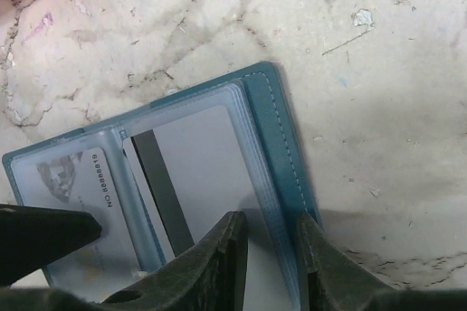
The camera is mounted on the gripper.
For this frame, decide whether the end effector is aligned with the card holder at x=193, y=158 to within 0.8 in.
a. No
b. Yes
a.
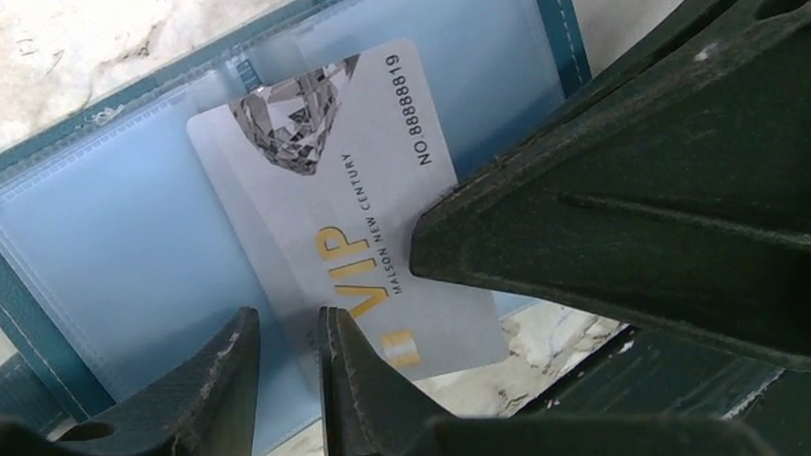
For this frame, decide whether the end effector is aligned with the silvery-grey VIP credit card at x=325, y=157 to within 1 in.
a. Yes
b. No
b.
